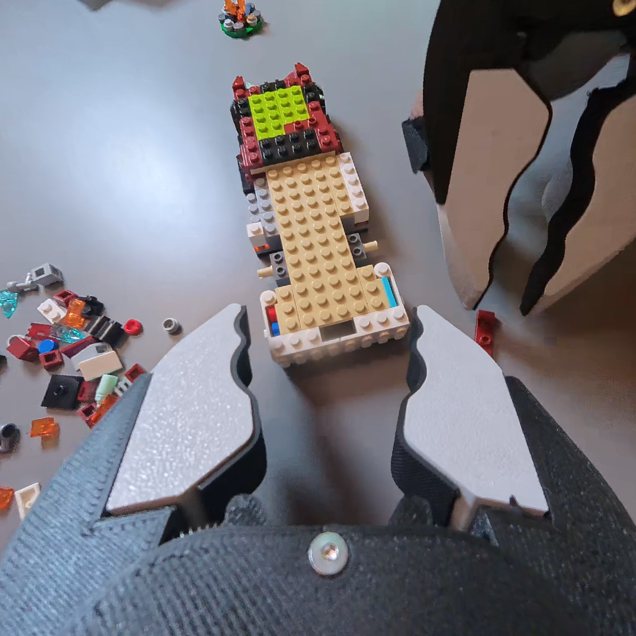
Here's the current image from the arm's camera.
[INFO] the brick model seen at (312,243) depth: 16.7 cm
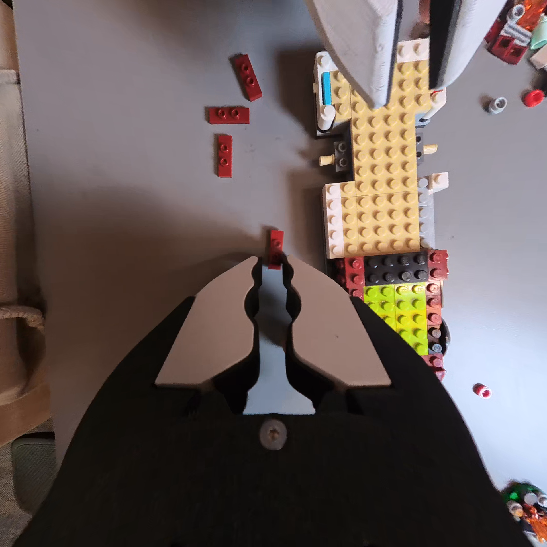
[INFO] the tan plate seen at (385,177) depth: 12.2 cm
